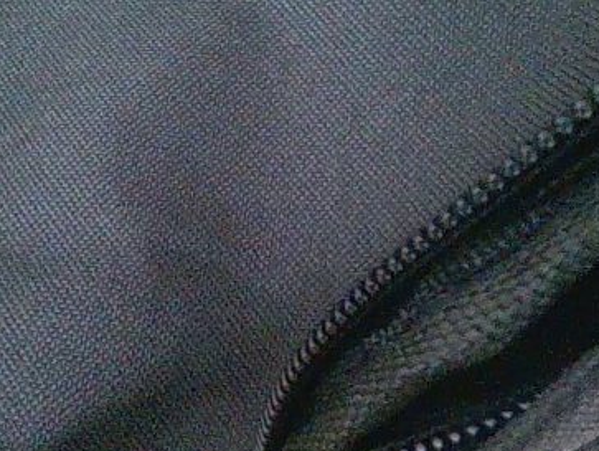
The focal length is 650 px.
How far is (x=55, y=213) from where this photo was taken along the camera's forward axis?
12.0cm

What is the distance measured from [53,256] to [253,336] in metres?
0.04

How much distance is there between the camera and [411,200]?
126 mm

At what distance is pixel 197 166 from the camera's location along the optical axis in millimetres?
130

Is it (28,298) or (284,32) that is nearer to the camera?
(28,298)

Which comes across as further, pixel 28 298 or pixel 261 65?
pixel 261 65

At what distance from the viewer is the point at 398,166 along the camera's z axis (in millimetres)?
128

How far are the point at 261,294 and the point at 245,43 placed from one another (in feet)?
0.17

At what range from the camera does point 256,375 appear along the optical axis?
121mm

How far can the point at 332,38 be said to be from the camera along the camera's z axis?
13.3 cm

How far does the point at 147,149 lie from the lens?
129mm

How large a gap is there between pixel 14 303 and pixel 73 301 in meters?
0.01

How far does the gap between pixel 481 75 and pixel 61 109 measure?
8.4cm

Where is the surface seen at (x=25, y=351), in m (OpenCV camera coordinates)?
(-0.048, 0.022, 0.110)

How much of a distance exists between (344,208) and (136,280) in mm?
42

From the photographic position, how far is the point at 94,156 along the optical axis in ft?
0.41

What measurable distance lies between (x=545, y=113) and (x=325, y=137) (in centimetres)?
4.2

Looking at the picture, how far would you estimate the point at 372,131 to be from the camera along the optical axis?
0.13 meters

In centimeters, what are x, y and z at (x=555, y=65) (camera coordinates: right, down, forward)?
(5.0, -3.1, 12.9)

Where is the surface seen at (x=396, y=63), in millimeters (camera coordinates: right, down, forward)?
(19, -32, 131)
